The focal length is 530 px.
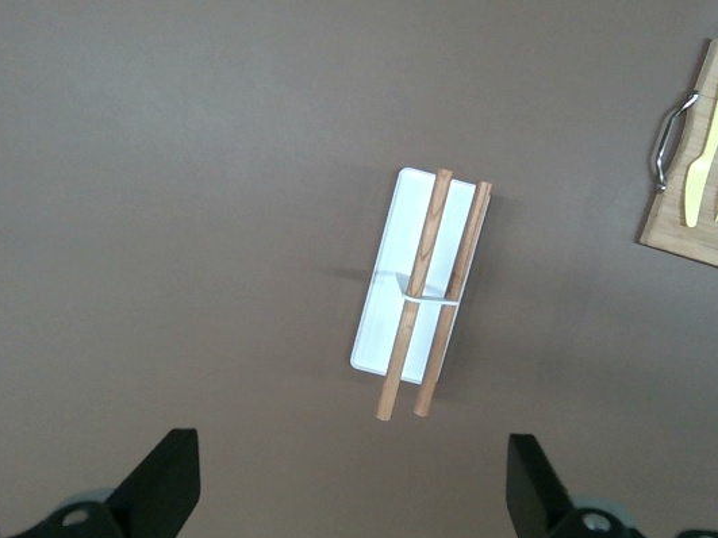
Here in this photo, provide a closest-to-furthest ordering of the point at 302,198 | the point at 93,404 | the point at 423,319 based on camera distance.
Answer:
1. the point at 423,319
2. the point at 302,198
3. the point at 93,404

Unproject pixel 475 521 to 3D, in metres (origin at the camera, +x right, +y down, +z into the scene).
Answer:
(0.147, 0.317, 0.651)

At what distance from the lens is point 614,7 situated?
558mm

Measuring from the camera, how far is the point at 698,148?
56.3cm

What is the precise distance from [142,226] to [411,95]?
33.8cm

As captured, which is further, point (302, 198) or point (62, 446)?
point (62, 446)

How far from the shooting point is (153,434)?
644 millimetres

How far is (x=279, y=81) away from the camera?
579mm

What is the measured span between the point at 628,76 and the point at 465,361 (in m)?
0.375

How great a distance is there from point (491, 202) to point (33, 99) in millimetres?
520

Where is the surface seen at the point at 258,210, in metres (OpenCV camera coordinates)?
(-0.113, -0.067, 0.601)

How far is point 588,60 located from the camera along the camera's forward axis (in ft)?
1.860

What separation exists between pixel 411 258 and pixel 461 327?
0.340 ft

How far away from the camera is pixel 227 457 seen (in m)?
0.646

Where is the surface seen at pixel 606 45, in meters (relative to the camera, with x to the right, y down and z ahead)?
(0.275, -0.249, 0.564)

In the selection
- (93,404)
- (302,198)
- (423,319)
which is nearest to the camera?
(423,319)

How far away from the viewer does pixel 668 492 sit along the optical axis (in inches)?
25.21

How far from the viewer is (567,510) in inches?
4.41

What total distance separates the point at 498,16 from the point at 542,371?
41.0 cm

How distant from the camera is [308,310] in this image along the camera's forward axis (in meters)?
0.617

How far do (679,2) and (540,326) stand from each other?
0.394m

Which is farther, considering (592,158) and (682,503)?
(682,503)

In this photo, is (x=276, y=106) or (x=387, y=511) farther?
(x=387, y=511)
